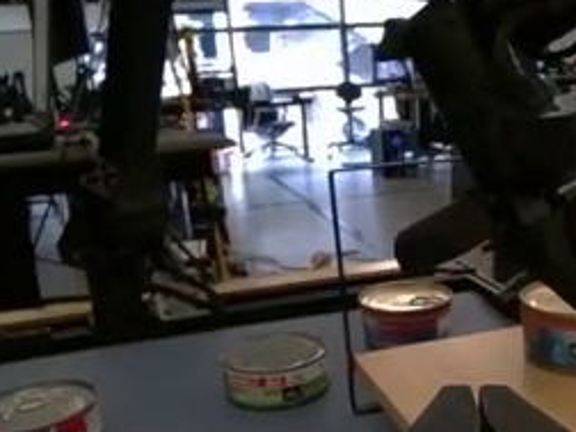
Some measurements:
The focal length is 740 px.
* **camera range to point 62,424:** 51.0 cm
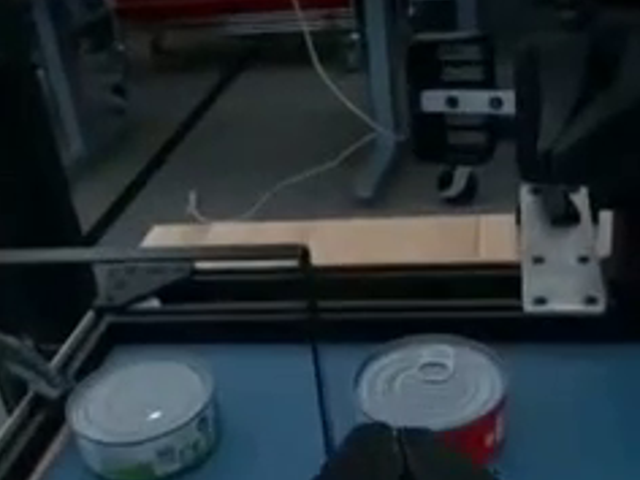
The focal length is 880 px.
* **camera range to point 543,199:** 65.3 cm
